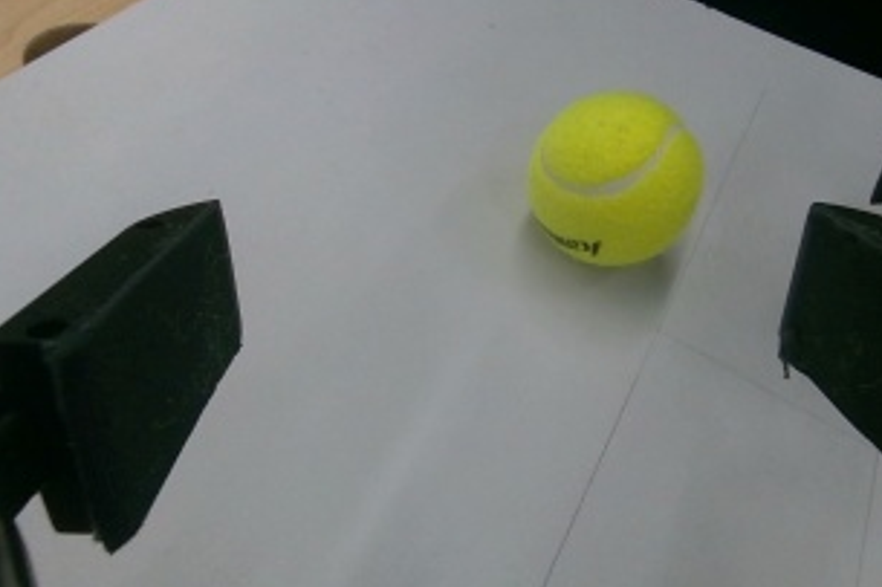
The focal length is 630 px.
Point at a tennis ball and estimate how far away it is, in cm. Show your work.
Pixel: (617, 177)
Opposite edges: (615, 91), (615, 264)
Apparent size = 264 - 91 = 173 px
True size ≈ 6.3 cm
Depth = focal length * true size / apparent size = 630 * 6.3 / 173 = 22.9 cm
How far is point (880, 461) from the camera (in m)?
0.23
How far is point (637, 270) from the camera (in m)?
0.27
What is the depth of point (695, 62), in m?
0.36
